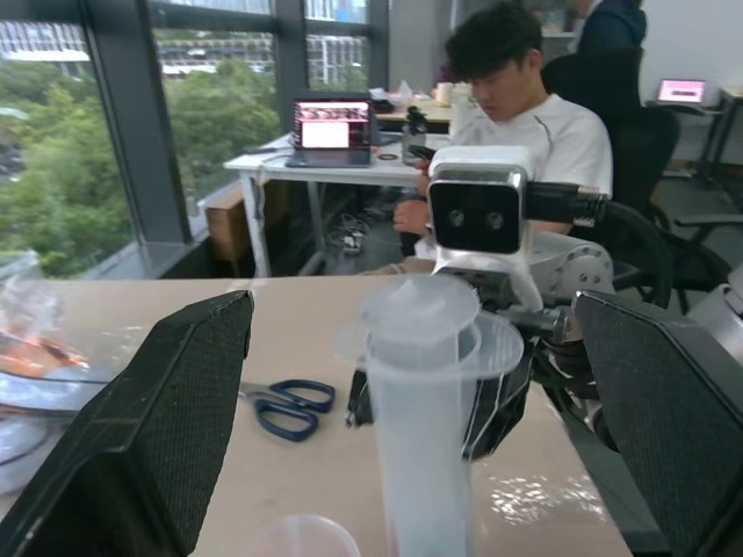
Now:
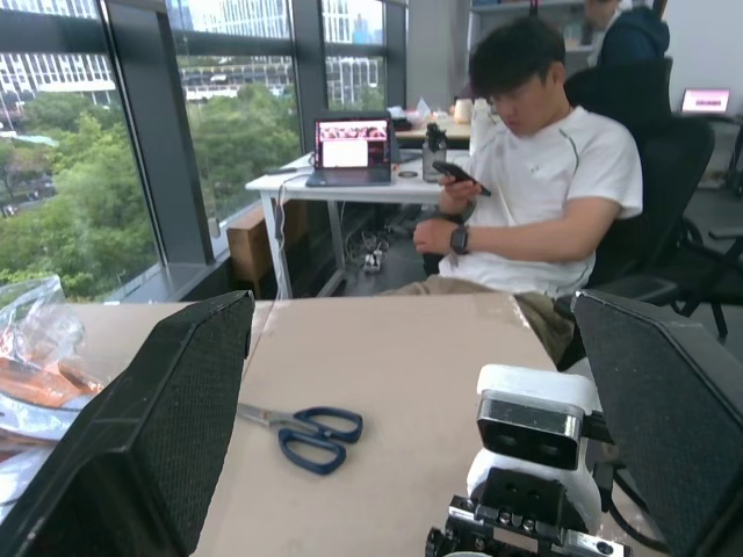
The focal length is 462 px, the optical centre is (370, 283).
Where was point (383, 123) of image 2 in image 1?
[364, 105]
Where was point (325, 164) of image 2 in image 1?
[305, 144]
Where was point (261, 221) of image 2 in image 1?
[240, 201]
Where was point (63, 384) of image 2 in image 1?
[43, 356]
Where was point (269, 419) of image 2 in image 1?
[246, 391]
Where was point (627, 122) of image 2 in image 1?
[599, 110]
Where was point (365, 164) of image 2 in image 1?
[345, 145]
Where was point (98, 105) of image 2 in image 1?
[68, 76]
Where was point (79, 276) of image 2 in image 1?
[51, 255]
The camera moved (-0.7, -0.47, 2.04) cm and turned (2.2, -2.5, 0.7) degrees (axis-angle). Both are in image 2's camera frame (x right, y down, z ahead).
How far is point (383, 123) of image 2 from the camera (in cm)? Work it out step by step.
Match in image 1: (364, 105)
Lens distortion: small
With the camera's turn undone = (364, 105) rotated by (-2.2, 2.5, -0.7) degrees = (382, 125)
Parallax in y = 125 − 123 = 2 px, too small to triangulate
Depth ≈ 156.2 cm
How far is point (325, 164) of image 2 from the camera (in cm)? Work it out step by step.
Match in image 1: (305, 144)
Lens distortion: small
With the camera's turn undone = (305, 144) rotated by (-2.2, 2.5, -0.7) degrees = (324, 164)
Parallax in x = 324 − 325 = -1 px, too small to triangulate
Depth ≈ 158.6 cm
